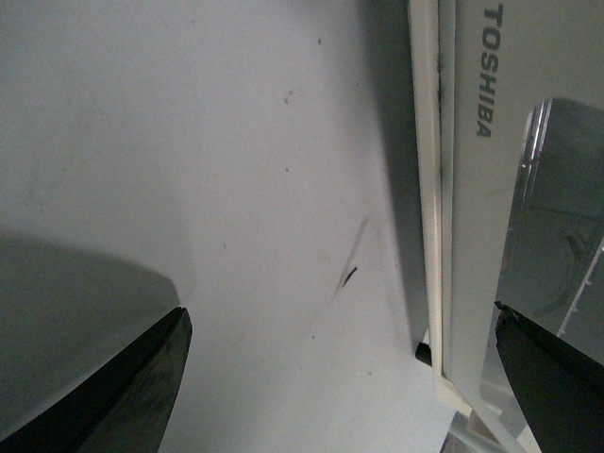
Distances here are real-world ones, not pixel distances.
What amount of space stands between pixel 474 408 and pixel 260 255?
0.26 metres

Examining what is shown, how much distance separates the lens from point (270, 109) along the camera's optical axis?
0.370ft

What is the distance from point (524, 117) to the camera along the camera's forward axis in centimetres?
11.4

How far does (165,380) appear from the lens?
8.4 centimetres

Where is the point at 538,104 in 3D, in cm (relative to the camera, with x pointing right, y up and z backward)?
(7.0, 3.8, -11.0)

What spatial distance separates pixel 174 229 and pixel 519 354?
0.09 meters

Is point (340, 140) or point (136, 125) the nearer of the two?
point (136, 125)

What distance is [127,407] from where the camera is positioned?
2.78 inches

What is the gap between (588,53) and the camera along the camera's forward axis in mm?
92

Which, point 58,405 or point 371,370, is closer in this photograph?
point 58,405

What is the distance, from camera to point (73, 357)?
85mm

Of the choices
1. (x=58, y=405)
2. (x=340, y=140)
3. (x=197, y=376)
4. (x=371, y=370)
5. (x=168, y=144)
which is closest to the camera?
(x=58, y=405)

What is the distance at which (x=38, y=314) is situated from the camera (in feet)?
0.25

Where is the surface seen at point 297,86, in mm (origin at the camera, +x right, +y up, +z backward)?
(-1, 47, -120)

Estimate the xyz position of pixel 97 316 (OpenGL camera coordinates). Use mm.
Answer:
(-47, -20, -87)

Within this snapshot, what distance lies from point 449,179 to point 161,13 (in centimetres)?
11.7

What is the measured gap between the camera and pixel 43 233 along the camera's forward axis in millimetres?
73

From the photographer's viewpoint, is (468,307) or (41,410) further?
(468,307)

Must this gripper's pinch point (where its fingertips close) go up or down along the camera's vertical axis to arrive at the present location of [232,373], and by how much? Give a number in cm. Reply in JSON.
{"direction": "down", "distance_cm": 2.9}

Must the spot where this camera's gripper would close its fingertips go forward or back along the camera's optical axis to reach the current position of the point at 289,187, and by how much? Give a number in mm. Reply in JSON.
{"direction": "forward", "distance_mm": 28}

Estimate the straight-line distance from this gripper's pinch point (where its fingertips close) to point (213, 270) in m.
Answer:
0.04

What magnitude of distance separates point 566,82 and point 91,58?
4.51 inches

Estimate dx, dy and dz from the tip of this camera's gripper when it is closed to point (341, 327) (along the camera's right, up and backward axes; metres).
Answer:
(0.012, -0.029, -0.097)

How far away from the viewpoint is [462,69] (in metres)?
0.12

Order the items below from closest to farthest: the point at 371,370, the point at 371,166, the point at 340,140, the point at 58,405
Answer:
the point at 58,405 → the point at 340,140 → the point at 371,166 → the point at 371,370

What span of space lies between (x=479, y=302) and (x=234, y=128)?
158 mm
